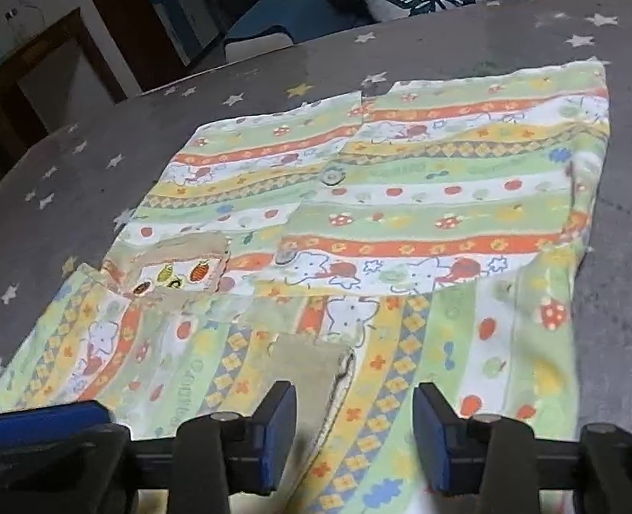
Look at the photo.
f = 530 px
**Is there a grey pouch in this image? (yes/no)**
no

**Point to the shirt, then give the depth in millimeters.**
(422, 217), 275 mm

